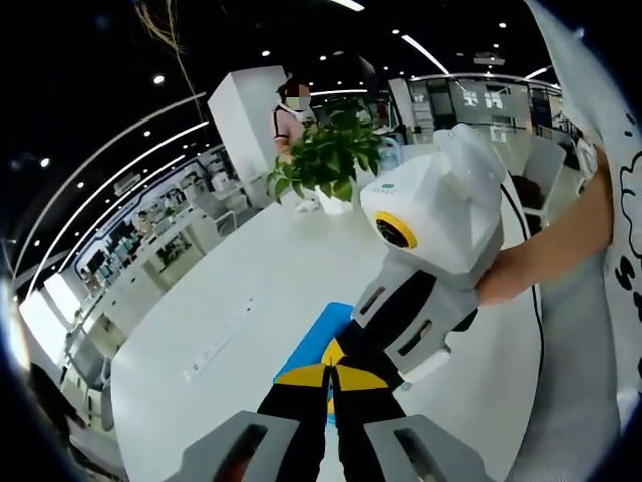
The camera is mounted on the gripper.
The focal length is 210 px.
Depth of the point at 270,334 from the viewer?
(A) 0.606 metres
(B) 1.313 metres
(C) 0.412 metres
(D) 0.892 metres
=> C
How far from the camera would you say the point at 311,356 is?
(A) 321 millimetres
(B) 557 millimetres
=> A
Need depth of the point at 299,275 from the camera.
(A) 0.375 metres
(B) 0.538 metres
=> B
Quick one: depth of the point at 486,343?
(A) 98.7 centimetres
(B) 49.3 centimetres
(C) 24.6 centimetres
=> C
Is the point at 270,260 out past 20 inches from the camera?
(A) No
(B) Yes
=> B
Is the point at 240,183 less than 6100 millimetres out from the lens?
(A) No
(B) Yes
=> B
